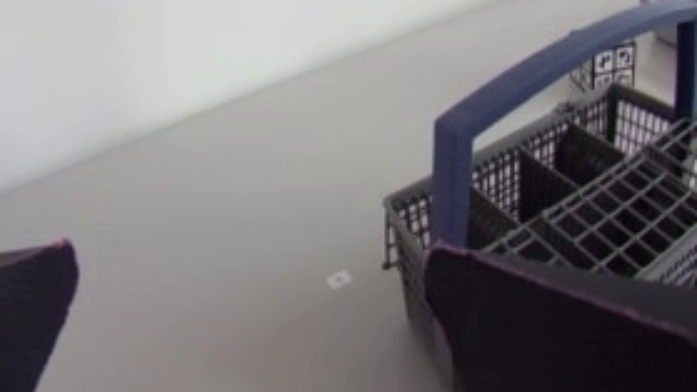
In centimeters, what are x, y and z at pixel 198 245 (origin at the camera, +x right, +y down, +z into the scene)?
(-14.2, 5.0, 52.9)

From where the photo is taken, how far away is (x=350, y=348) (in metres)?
0.41

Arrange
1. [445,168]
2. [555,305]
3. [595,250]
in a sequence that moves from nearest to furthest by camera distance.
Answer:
[555,305] < [445,168] < [595,250]

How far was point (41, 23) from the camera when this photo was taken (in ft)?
1.96

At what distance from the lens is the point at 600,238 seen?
287 mm

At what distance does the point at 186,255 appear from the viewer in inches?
20.54

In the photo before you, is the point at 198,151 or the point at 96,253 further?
the point at 198,151

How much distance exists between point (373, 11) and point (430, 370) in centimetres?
57.3

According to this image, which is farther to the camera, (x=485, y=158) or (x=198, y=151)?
(x=198, y=151)

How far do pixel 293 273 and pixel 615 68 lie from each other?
1.365ft

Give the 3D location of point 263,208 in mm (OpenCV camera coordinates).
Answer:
(-84, 13, 558)

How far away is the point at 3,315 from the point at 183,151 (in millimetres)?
633

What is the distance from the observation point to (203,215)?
56.5 cm

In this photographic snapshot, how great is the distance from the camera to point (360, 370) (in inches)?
15.47

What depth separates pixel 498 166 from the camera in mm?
381

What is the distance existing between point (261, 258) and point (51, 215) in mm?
292

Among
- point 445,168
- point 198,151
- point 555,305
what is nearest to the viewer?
point 555,305

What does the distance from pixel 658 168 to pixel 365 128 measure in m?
0.37

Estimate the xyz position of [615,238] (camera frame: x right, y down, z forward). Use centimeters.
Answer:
(15.0, 2.7, 29.2)

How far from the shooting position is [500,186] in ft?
1.27

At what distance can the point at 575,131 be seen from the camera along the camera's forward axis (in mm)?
377

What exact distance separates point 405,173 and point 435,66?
0.758 ft
